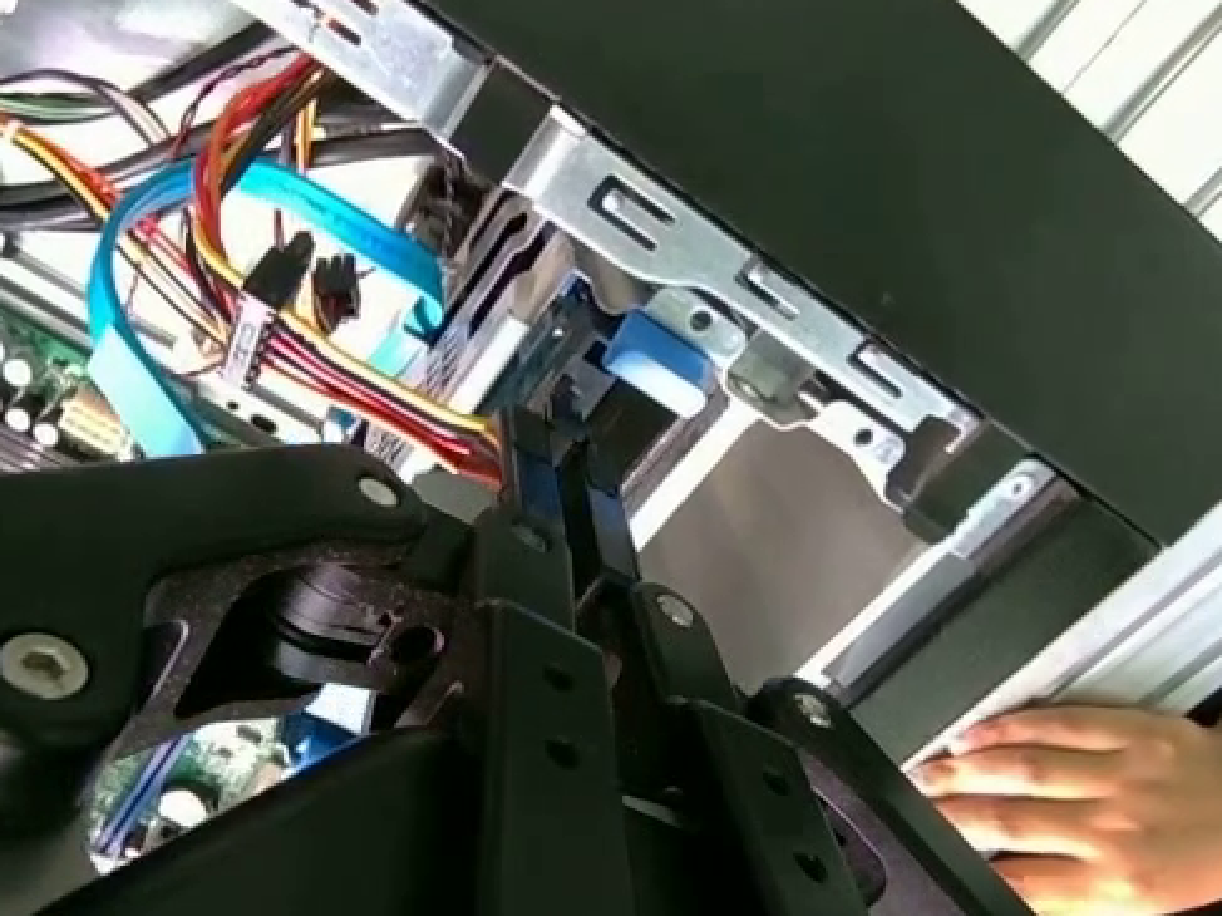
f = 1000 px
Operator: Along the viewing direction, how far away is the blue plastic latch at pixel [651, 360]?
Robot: I'd estimate 15.4 cm.
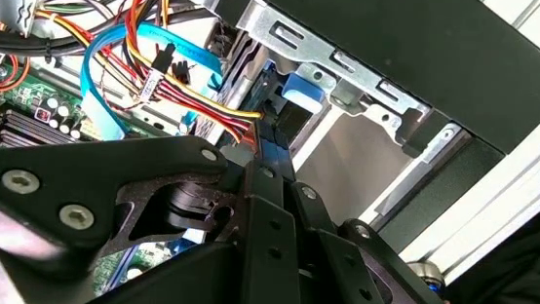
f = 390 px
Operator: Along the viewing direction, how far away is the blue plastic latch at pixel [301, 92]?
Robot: I'd estimate 15.4 cm.
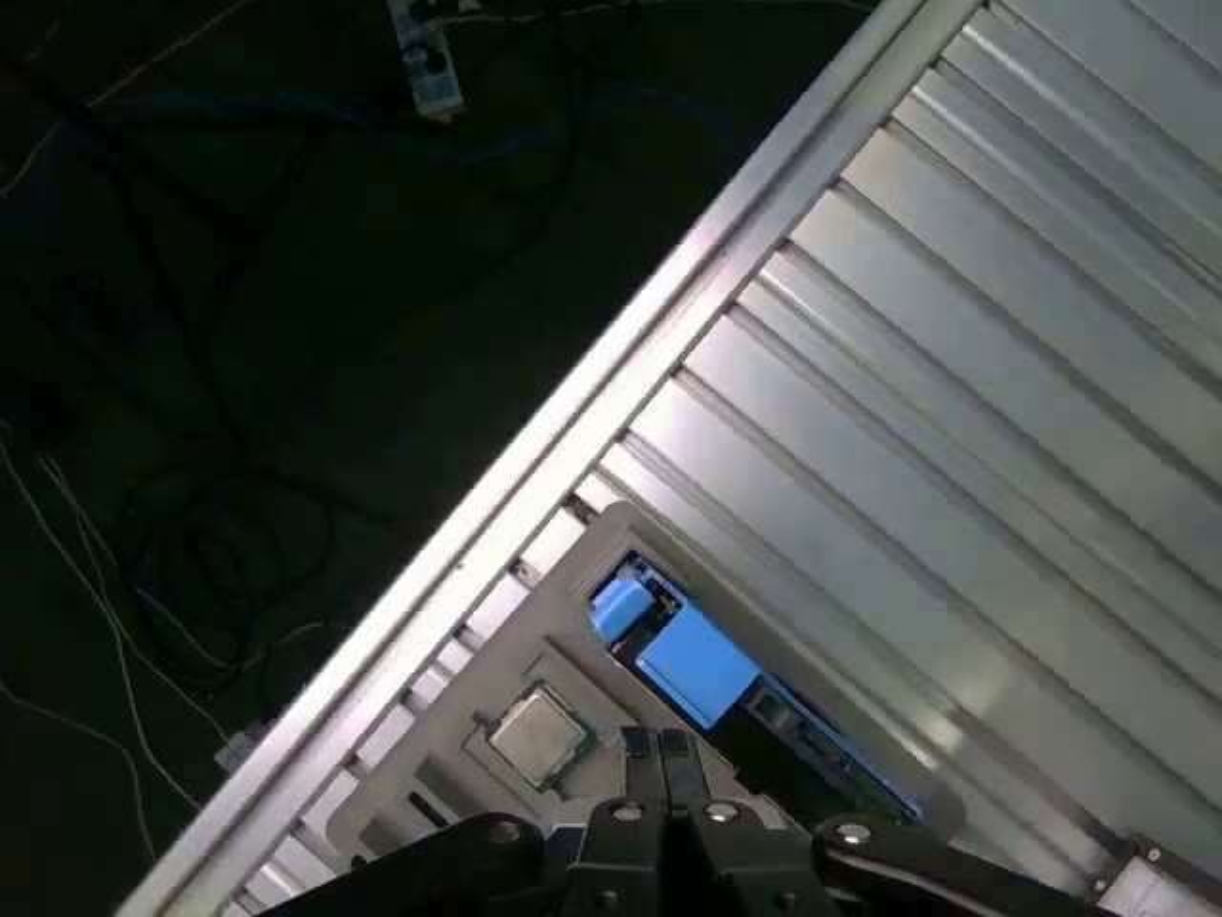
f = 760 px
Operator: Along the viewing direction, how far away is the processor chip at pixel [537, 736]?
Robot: I'd estimate 33.2 cm.
